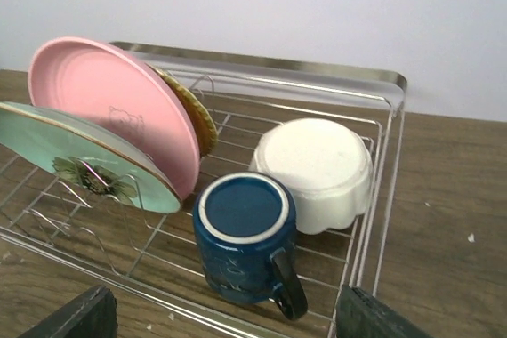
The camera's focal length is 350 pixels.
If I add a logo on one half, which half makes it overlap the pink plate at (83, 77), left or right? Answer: Left.
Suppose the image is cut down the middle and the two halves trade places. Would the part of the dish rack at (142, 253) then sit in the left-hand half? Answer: No.
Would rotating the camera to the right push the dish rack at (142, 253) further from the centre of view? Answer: Yes.
